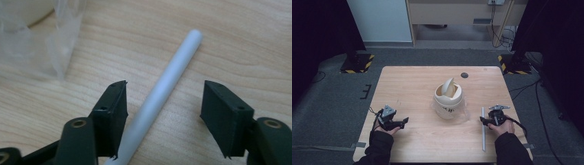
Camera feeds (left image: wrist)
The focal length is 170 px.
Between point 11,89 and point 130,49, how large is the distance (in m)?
0.10

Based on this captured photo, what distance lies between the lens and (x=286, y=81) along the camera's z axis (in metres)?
0.12

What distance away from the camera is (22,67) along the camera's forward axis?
0.430 ft

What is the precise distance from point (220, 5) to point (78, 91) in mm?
145

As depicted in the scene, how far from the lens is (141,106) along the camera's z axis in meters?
0.12

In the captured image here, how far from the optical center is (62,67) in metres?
0.13

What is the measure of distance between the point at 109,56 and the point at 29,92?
0.220 feet

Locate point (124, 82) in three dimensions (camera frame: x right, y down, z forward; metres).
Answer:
(-0.012, 0.000, 0.095)

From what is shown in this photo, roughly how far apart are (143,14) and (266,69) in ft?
0.37

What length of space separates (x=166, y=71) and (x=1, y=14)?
12.8 centimetres

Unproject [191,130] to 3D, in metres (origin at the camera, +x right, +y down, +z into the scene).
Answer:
(0.031, 0.033, 0.113)

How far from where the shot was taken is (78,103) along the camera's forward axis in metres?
0.12

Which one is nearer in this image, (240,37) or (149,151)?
(149,151)

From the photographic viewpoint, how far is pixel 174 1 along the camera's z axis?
15.5cm

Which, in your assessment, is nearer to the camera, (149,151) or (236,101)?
(236,101)

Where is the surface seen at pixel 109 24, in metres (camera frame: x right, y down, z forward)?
(-0.033, -0.052, 0.150)

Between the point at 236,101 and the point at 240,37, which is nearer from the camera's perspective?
the point at 236,101

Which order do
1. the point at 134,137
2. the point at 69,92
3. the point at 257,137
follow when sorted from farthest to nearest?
the point at 69,92, the point at 134,137, the point at 257,137

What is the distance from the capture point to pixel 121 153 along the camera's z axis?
0.10 m

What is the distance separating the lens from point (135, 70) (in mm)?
132

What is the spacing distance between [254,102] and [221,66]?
35 millimetres

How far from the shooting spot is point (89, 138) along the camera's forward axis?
0.06 meters

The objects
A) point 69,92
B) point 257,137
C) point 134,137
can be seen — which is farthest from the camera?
point 69,92
